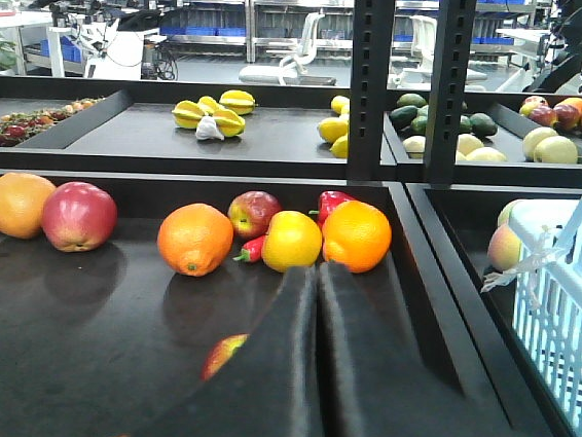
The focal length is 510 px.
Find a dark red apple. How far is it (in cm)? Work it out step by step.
Position in the image: (544, 115)
Edges: (534, 110), (557, 121)
Size in pixels = √((557 − 534)² + (121 − 110)²) = 25 px
Physical size ≈ 6.4 cm
Depth = focal length × physical size / size in pixels = 510 × 6.4 / 25 = 130.6 cm
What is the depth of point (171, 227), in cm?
64.1
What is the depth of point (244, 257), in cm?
68.8
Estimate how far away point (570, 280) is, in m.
0.404
